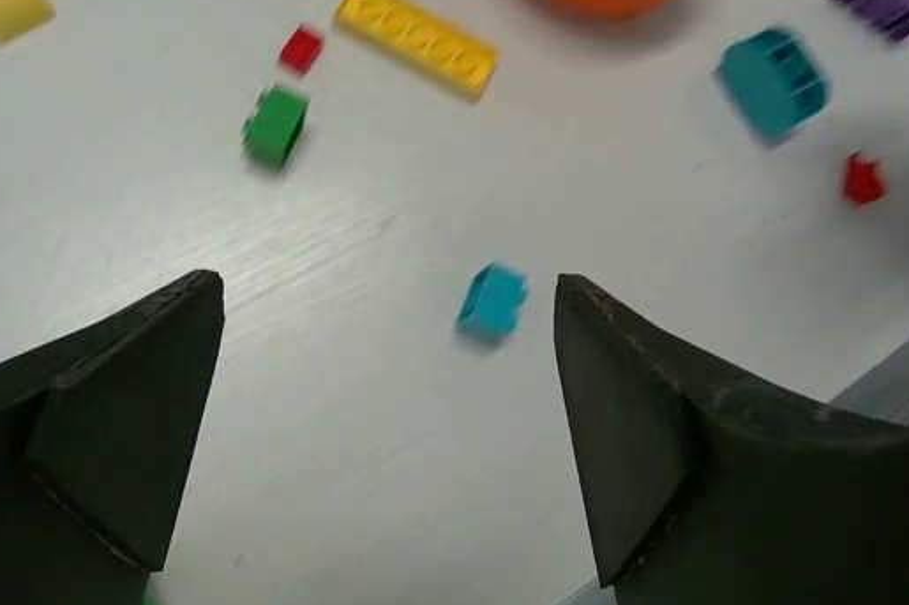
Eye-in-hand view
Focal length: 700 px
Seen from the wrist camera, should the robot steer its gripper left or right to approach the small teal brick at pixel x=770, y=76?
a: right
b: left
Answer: a
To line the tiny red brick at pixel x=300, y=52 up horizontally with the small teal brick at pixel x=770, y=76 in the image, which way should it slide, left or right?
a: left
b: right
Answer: b
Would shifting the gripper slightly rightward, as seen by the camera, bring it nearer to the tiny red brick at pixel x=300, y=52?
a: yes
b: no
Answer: b
